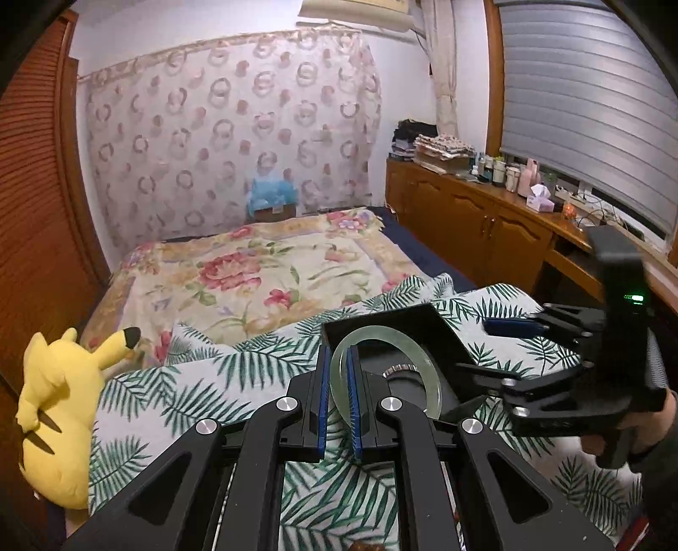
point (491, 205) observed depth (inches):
47
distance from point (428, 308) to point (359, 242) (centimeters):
92
